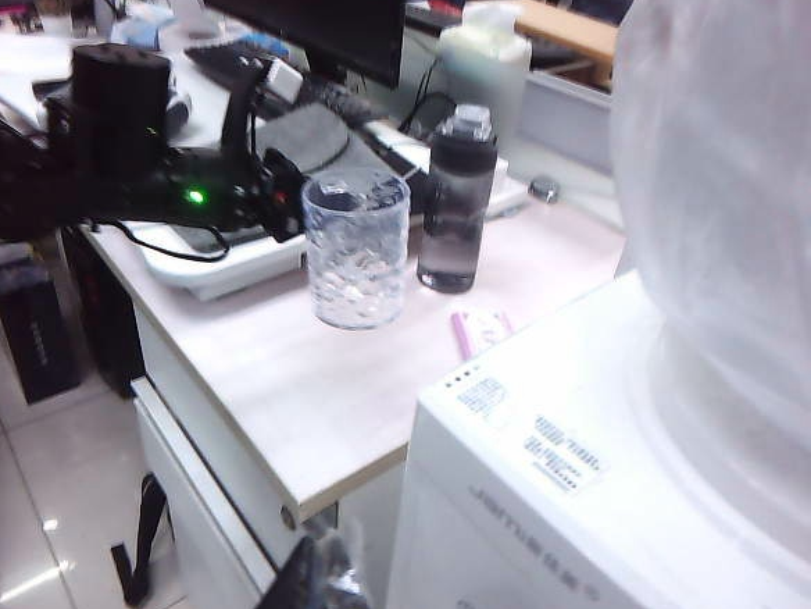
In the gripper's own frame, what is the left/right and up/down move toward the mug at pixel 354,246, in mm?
left: 13 mm and down: 137 mm
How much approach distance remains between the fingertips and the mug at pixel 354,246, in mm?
357 mm
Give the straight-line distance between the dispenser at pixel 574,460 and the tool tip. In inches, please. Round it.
8 in
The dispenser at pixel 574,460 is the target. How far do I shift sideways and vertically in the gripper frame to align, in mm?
right: 93 mm and down: 124 mm
